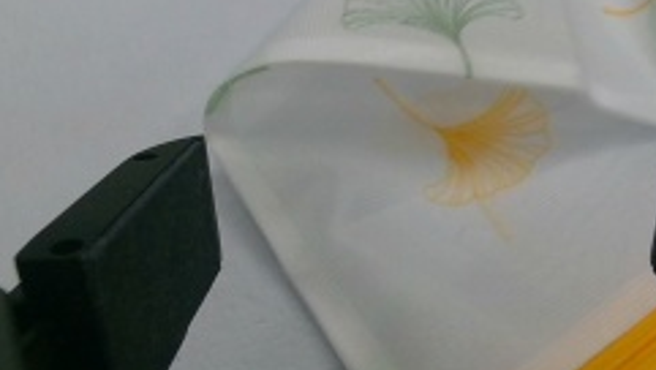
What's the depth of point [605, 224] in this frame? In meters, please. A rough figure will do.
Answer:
0.16
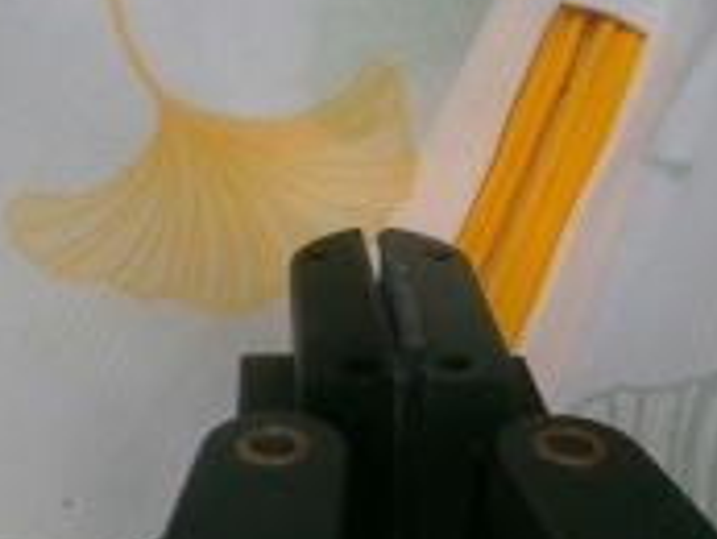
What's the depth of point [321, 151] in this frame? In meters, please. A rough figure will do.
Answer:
0.12
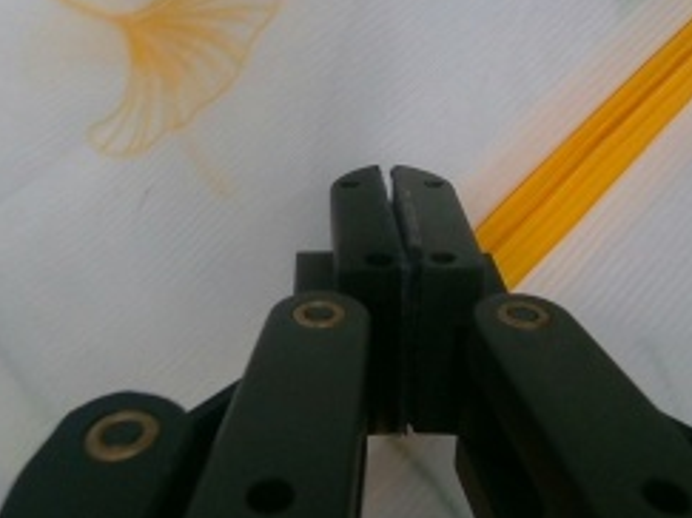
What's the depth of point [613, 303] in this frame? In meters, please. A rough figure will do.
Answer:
0.11
